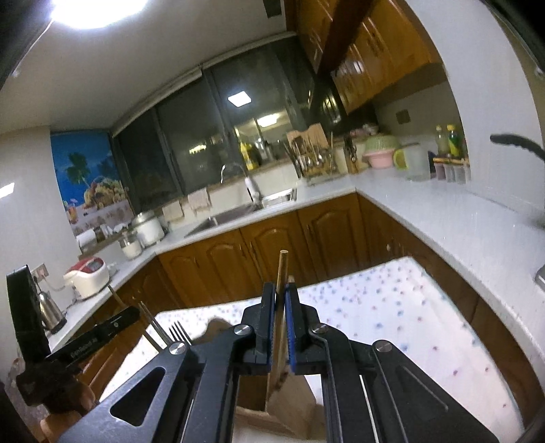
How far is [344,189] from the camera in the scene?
3.573ft

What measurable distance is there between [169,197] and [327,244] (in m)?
1.638

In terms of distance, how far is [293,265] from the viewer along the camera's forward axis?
127.3 centimetres

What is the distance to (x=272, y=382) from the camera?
15.0 centimetres

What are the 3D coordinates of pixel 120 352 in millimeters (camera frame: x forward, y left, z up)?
(776, 864, -656)

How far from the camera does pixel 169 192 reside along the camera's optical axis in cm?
192.6

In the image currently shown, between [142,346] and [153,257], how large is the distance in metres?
1.025

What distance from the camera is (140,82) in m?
1.233

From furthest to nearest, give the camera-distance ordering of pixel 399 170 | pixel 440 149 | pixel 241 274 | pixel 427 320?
pixel 241 274 > pixel 399 170 > pixel 440 149 > pixel 427 320

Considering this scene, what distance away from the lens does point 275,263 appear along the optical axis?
128.0 centimetres

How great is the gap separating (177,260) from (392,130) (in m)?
1.860

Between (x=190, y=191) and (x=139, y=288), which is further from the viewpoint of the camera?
(x=190, y=191)

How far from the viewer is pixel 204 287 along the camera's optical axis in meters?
1.409

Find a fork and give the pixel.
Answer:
(178, 332)

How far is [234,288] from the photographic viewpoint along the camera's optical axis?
4.536 feet

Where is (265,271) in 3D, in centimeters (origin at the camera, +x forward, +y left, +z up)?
(130.8, 7.2, -23.4)

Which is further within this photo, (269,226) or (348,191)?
(269,226)

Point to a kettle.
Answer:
(50, 310)

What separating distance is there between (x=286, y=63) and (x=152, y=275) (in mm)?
2052
